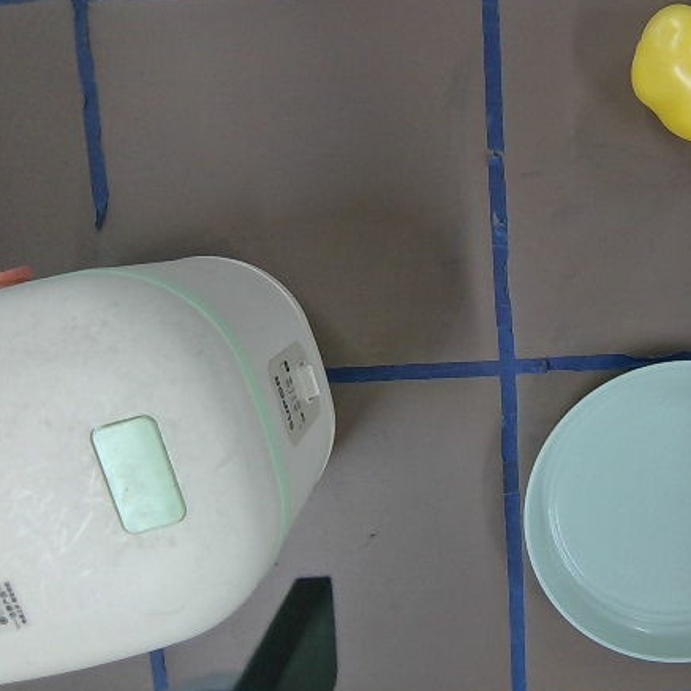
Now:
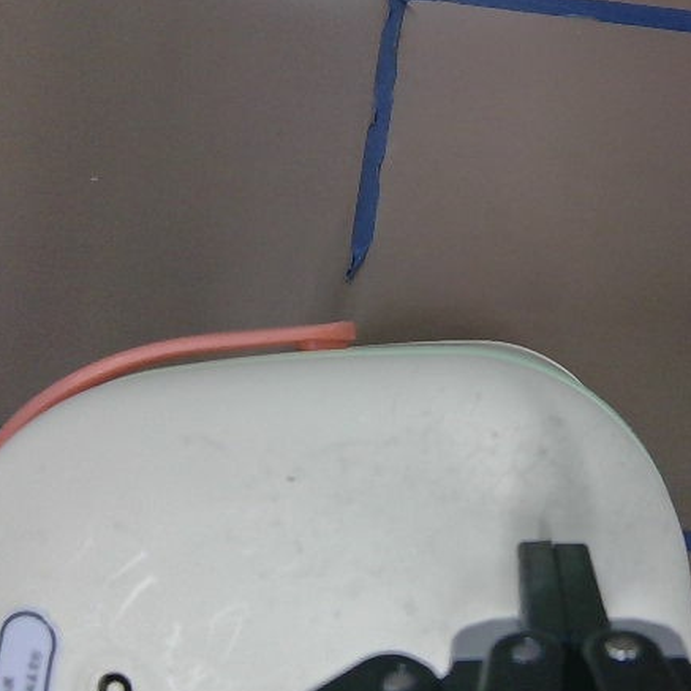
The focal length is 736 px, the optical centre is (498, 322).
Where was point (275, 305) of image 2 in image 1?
[49, 260]
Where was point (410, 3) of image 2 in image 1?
[90, 4]
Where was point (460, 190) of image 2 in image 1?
[165, 145]
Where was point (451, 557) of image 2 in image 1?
[65, 391]
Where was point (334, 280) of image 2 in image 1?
[88, 232]
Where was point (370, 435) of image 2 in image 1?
[5, 333]
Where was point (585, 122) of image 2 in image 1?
[247, 74]
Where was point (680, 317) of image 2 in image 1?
[351, 211]
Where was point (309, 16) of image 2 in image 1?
[14, 28]
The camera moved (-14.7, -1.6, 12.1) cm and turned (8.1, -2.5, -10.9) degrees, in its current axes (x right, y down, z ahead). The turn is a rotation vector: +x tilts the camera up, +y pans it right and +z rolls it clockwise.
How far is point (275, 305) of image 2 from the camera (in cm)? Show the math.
Match in image 1: (49, 260)
Lens distortion: small
Corrected for the turn = (49, 260) rotated by (-8.1, 2.5, 10.9) degrees = (105, 286)
Parallax in x = 105 - 275 = -170 px
Pixels from centre = 105 - 498 = -393 px
Depth = (focal length * move right - pixels from centre * move ahead) / parallax = (736 * (-14.7) - (-393) * 12.1) / (-170) = (-10819.2 - (-4755.3)) / (-170) = -6063.9 / (-170) = 35.7 cm
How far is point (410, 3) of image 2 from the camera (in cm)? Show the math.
Match in image 1: (90, 4)
Lens distortion: small
Corrected for the turn = (90, 4) rotated by (-8.1, 2.5, 10.9) degrees = (204, 64)
Parallax in x = 204 - 410 = -206 px
Pixels from centre = 204 - 498 = -294 px
Depth = (focal length * move right - pixels from centre * move ahead) / parallax = (736 * (-14.7) - (-294) * 12.1) / (-206) = (-10819.2 - (-3557.4)) / (-206) = -7261.8 / (-206) = 35.3 cm
